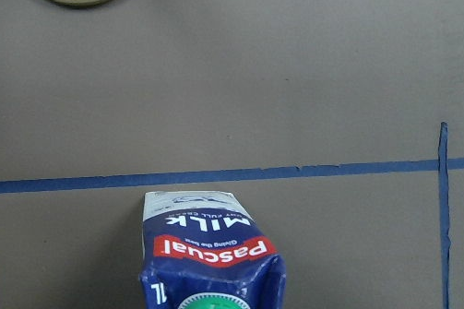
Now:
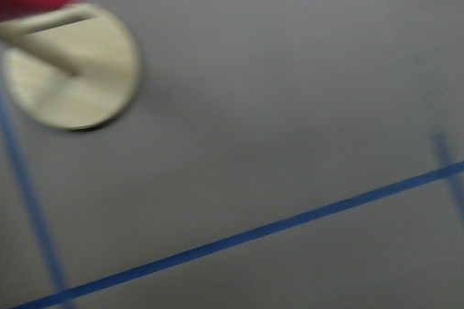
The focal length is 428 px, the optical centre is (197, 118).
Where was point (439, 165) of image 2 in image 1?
[436, 156]
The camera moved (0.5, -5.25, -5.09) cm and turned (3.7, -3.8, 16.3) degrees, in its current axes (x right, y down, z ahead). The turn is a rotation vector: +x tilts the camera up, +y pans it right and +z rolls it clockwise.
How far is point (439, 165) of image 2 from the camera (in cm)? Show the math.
In image 1: (436, 156)
Lens distortion: small
Corrected for the turn = (436, 156) rotated by (-3.7, 3.8, -16.3) degrees = (480, 110)
Disparity in y = 110 - 165 = -55 px
Pixels from centre = 110 - 118 = -8 px
Depth = (focal length * move down - pixels from centre * move ahead) / disparity = (428 * (-5.25) - (-8) * (-5.09)) / (-55) = (-2247 - 40.72) / (-55) = -2287.72 / (-55) = 41.6 cm
